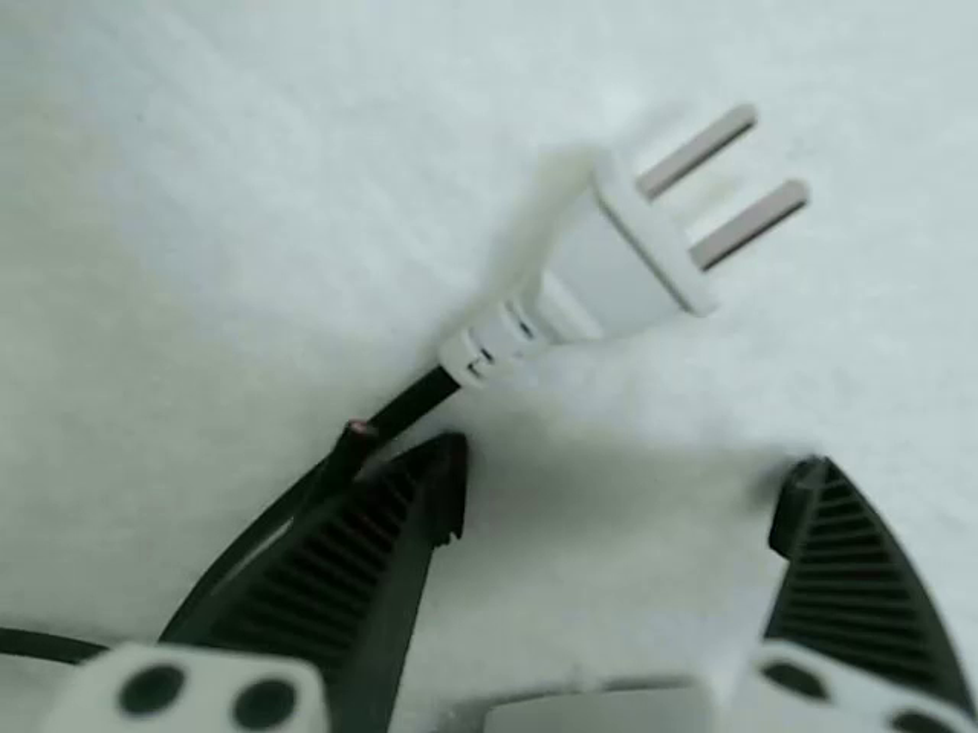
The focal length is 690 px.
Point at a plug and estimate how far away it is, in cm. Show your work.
Location: (622, 268)
Endpoints: (566, 211), (680, 310)
Apparent size = sqrt((680 - 566)^2 + (310 - 211)^2) = 151 px
True size: about 2.0 cm
Distance = focal length * true size / apparent size = 690 * 2.0 / 151 = 9.1 cm
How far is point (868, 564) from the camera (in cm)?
9.4
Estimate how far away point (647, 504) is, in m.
0.122
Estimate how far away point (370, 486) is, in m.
0.102
